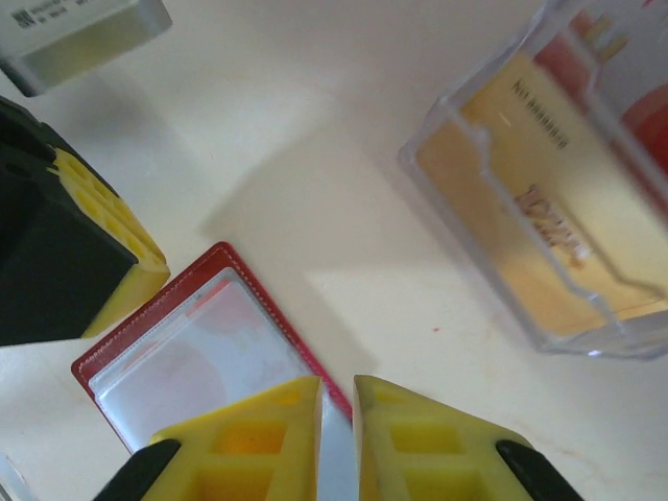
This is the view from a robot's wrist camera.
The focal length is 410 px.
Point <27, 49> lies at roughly 9 cm from the camera.
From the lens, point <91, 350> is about 20 cm away.
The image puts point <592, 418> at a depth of 17 cm.
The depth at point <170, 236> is 20 cm.
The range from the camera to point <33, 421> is 21 cm.
